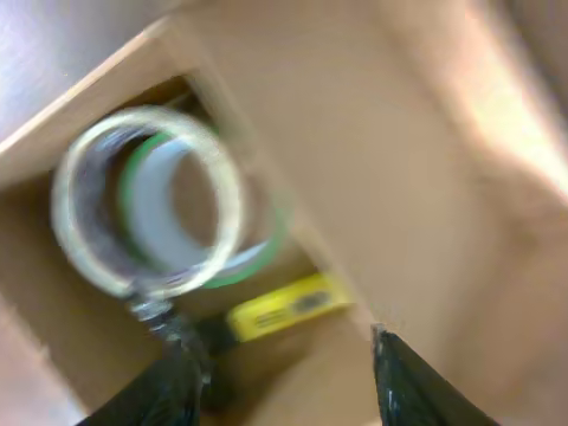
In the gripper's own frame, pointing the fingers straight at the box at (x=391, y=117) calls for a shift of 5.0 centimetres to the right and 3.4 centimetres up.
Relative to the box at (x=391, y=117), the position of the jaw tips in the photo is lower.
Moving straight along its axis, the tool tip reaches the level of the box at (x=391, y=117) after 12.6 centimetres.
